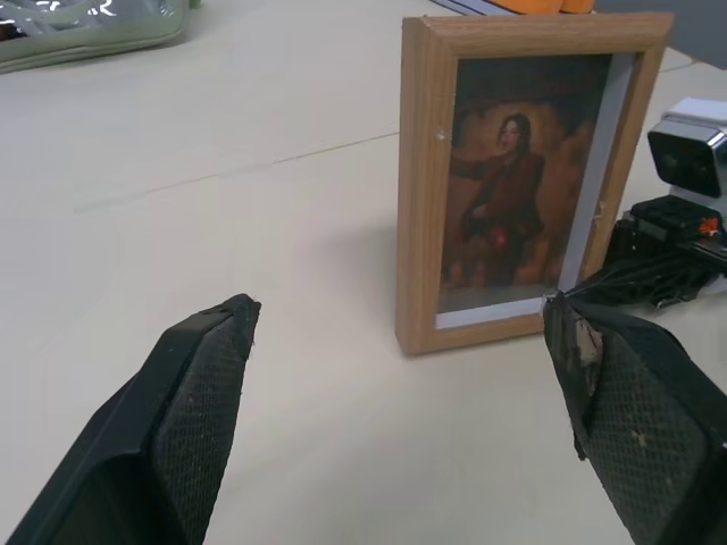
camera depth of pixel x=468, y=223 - 20.1 cm
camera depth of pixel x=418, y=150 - 16.9 cm
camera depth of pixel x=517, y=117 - 18.2 cm
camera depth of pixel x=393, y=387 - 21.5 cm
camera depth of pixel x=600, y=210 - 20.9 cm
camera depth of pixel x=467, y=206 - 19.7 cm
